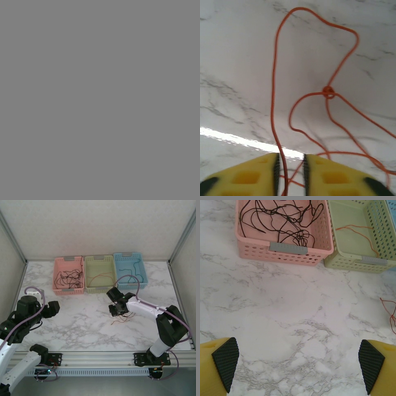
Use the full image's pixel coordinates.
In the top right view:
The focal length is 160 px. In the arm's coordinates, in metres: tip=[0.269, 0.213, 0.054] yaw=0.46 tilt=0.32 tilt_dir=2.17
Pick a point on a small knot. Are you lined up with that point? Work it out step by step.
Small knot: at (328, 90)
Spot straight below the gripper: (294, 133)
Gap right in the image ≈ 0.027 m
Gap up in the image ≈ 0.037 m
Image right, in the arm's axes = (cos(yaw), sin(yaw)) = (cos(0.46), sin(0.46)) = (0.896, 0.444)
Image up, in the arm's axes = (-sin(yaw), cos(yaw)) = (-0.444, 0.896)
Move = gap right * image right + gap up * image up = 0.027 * (0.896, 0.444) + 0.037 * (-0.444, 0.896) = (0.008, 0.045) m
New position = tip + move = (0.269, 0.213) + (0.008, 0.045) = (0.277, 0.258) m
Distance to move = sqrt(0.008^2 + 0.045^2) = 0.046 m
Lined up (within 0.02 m)? 0.046 >= 0.02, so no
